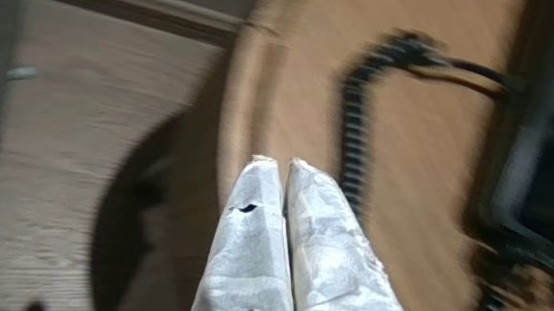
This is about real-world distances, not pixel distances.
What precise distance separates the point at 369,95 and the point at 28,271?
65.6cm

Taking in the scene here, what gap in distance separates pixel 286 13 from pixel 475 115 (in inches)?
4.84

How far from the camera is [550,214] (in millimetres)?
322

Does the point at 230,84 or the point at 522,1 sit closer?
the point at 230,84

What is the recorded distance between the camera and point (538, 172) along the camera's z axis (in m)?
0.33

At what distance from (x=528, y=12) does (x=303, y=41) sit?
0.14 meters

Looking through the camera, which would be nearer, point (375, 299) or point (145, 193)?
point (375, 299)

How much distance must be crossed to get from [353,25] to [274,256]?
277 millimetres

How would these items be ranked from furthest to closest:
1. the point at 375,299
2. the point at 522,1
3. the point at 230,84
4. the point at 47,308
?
1. the point at 47,308
2. the point at 522,1
3. the point at 230,84
4. the point at 375,299

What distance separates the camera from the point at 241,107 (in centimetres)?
31.9

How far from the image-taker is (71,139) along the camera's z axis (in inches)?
34.45

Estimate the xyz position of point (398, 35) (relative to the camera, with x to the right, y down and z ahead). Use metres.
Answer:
(0.064, -0.064, 0.349)

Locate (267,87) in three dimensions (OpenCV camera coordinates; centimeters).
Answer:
(-0.5, -3.5, 33.1)

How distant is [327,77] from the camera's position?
0.34 metres

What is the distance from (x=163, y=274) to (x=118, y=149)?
194 mm

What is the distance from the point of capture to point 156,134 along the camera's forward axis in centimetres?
92.6

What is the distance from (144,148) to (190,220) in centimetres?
57.3

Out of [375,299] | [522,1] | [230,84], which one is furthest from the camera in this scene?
[522,1]

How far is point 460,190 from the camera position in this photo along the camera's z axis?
360 millimetres

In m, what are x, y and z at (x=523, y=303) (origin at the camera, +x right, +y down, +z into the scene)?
(0.144, 0.087, 0.375)

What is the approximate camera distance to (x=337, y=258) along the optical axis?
95 mm

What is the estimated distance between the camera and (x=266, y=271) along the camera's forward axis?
0.09 metres
